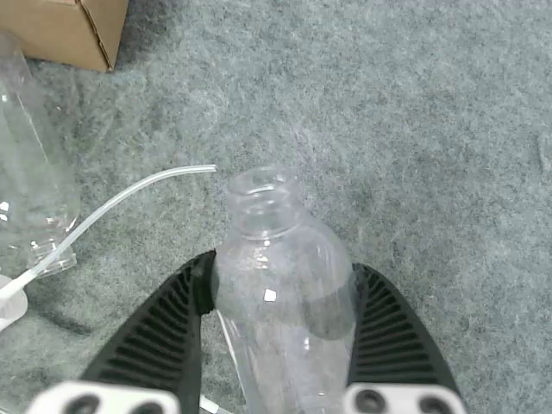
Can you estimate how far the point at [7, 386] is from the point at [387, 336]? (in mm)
About 171 millimeters.

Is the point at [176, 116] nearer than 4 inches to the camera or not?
No.

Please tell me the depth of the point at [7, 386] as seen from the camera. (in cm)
Depth: 16.9 centimeters.

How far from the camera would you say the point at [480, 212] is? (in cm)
I'd estimate 23.9 centimeters.

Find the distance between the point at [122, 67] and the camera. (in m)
0.211 meters or so.

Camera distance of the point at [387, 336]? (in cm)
I'd say 9.4 centimeters.

